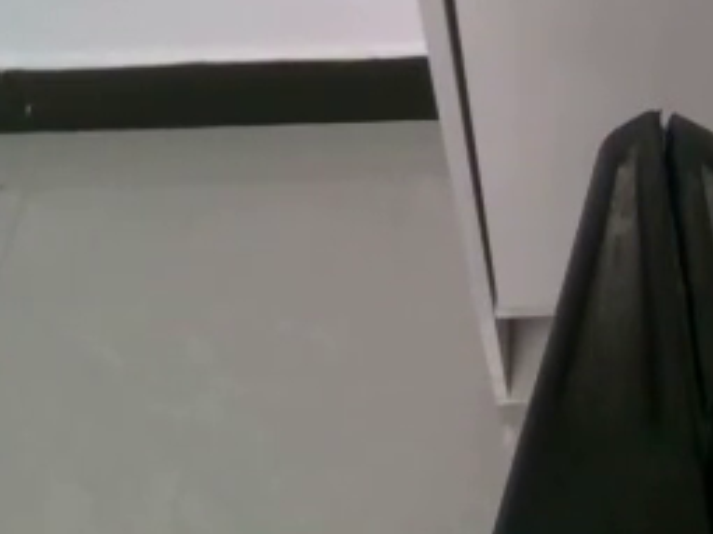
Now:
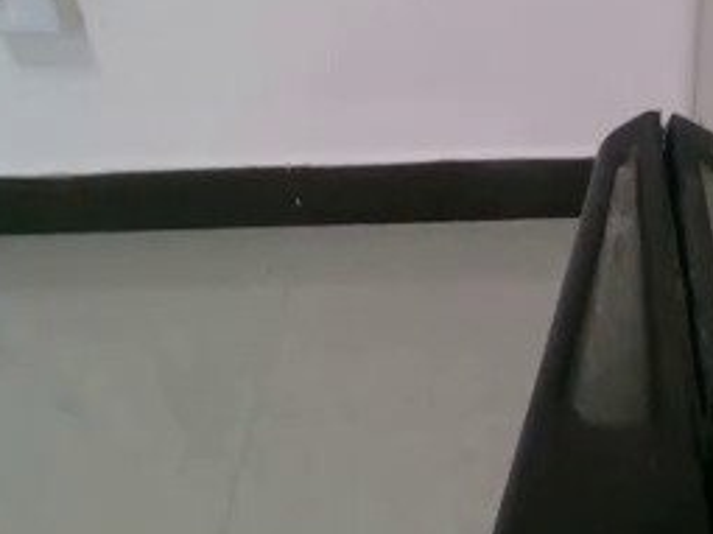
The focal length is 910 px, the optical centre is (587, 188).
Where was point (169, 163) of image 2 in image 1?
out of view
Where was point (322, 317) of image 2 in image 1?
[38, 253]
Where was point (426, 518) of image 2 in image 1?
[119, 510]
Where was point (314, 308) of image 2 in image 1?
[30, 242]
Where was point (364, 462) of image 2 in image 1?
[60, 438]
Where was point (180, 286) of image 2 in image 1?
out of view
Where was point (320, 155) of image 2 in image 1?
[27, 55]
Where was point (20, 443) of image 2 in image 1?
out of view
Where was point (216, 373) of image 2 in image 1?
out of view
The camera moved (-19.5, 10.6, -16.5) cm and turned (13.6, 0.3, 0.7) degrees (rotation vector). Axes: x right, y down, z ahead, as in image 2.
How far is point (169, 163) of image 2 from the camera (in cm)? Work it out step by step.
Match in image 1: out of view, so can't triangulate
Depth by eye ~ 89.3 cm
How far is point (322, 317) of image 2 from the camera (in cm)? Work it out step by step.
Match in image 1: (38, 253)
Lens distortion: small
Without the rotation = (38, 253) rotated by (-13.6, -0.3, -0.7) degrees = (7, 486)
Disparity in x = 7 - 322 = -315 px
Pixels from centre = 7 - 587 = -580 px
Depth = (focal length * move right - pixels from centre * move ahead) / disparity = (910 * (-19.5) - (-580) * (-16.5)) / (-315) = (-17745 - 9570) / (-315) = -27315 / (-315) = 86.7 cm
